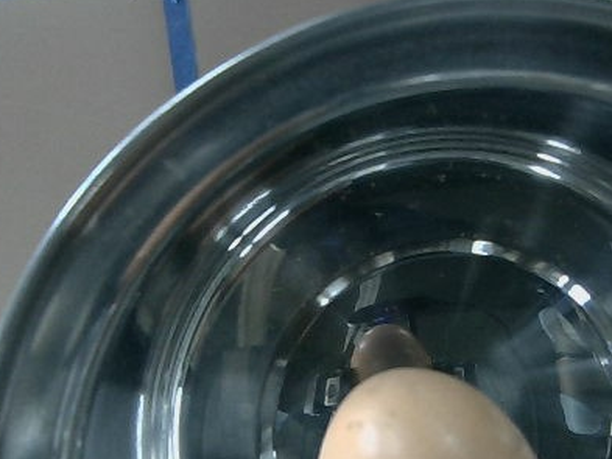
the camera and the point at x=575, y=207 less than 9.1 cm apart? nope
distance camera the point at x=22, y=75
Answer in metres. 0.304 m
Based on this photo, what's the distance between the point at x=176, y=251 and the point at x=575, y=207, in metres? 0.124 m
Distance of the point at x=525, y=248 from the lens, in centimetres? 24.0 cm
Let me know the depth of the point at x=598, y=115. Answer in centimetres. 18.0 cm
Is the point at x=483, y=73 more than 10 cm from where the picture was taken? yep
